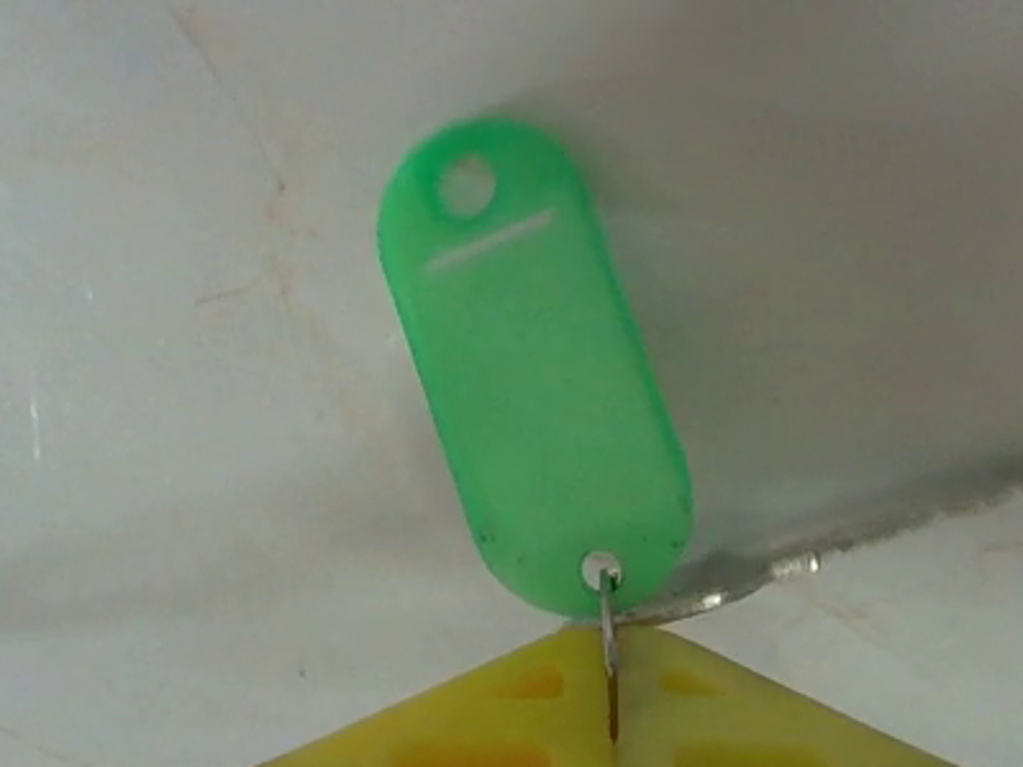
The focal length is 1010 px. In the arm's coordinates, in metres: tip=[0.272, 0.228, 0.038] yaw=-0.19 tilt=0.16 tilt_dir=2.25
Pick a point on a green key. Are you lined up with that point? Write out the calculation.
Green key: pixel (529, 375)
Where the gripper would land: (639, 543)
Gap right in the picture ≈ -0.009 m
Gap up in the picture ≈ 0.026 m
Picture right, in the arm's axes = (cos(yaw), sin(yaw)) = (cos(-0.19), sin(-0.19)) = (0.982, -0.189)
Picture up, in the arm's axes = (-sin(yaw), cos(yaw)) = (0.189, 0.982)
Move = gap right · picture right + gap up · picture up = -0.009 · (0.982, -0.189) + 0.026 · (0.189, 0.982) = (-0.004, 0.027) m
Target = tip + move = (0.272, 0.228) + (-0.004, 0.027) = (0.268, 0.255) m
Length of the move = √((-0.004)² + 0.027²) = 0.027 m
Lined up (within 0.02 m)? 0.027 ≥ 0.02, so no
